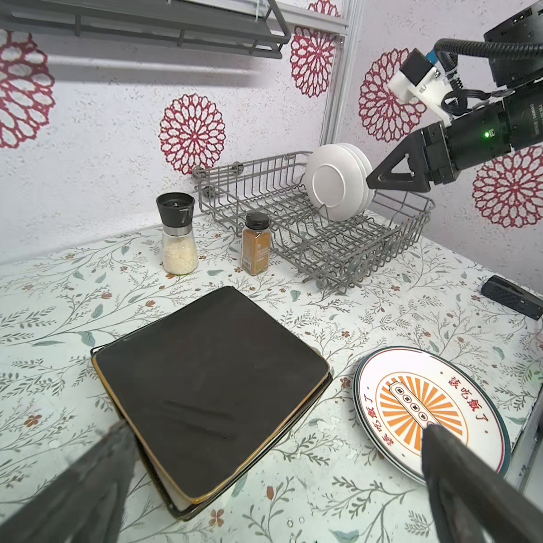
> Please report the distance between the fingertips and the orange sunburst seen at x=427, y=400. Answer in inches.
about 14.8 in
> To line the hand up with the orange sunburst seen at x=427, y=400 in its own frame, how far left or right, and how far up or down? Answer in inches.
7.6 in to the right; 9.2 in down
